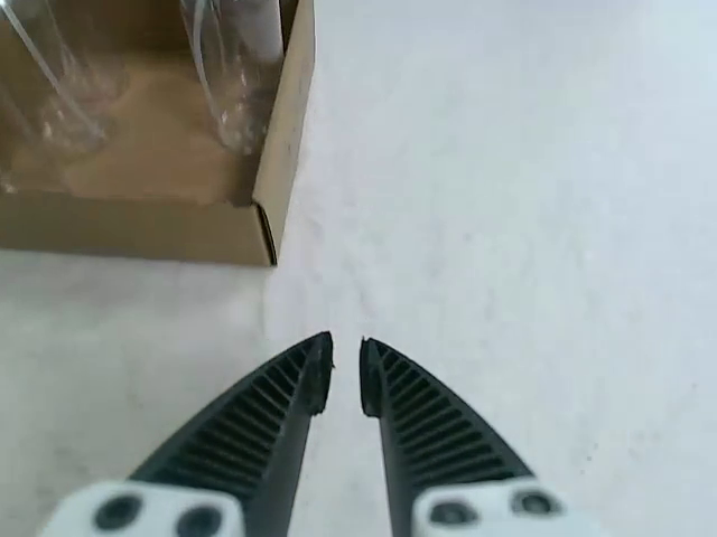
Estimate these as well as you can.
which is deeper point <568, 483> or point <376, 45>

It's point <376, 45>.

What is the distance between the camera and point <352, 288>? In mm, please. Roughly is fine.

It's about 249 mm away.

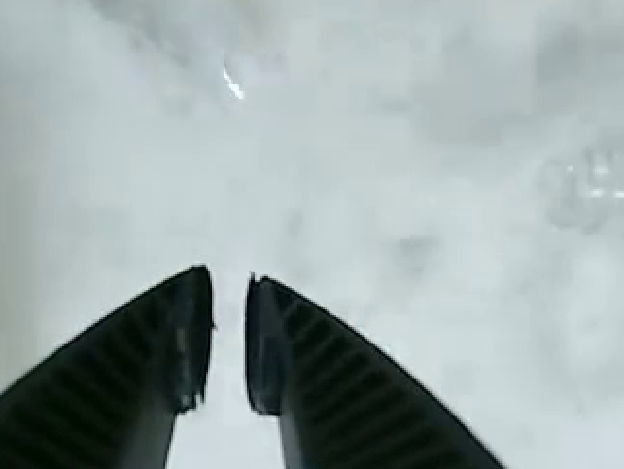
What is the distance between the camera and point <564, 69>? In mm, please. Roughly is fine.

It's about 182 mm away.

